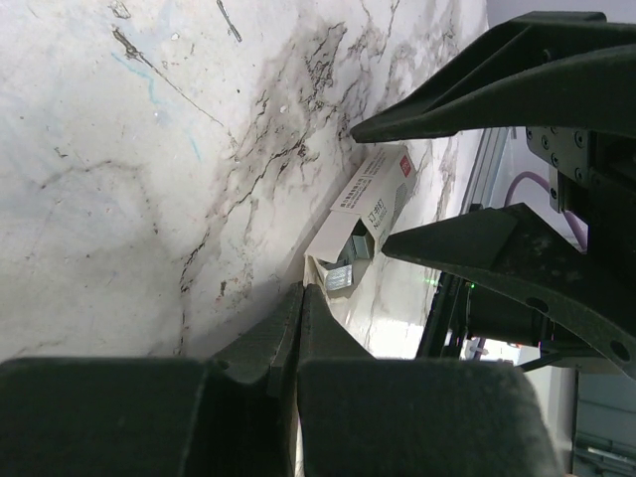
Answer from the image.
What's the depth of point (481, 261) in this frame in inches?
Maybe 6.8 in.
What's the camera's distance to point (511, 139) in inches?
It's roughly 21.7 in from the lens.
Which is the far one, point (541, 71) or point (604, 351)?
The more distant is point (604, 351).
